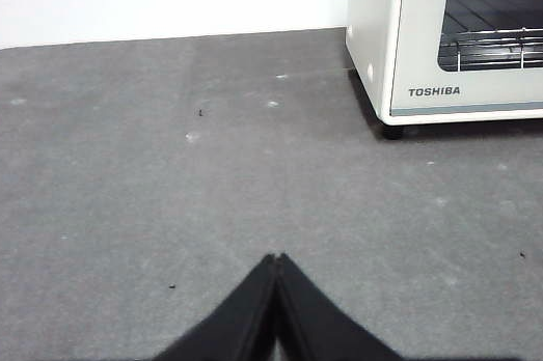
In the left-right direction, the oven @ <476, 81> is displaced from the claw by 6.3 in right.
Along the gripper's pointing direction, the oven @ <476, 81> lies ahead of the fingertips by 10.9 in.
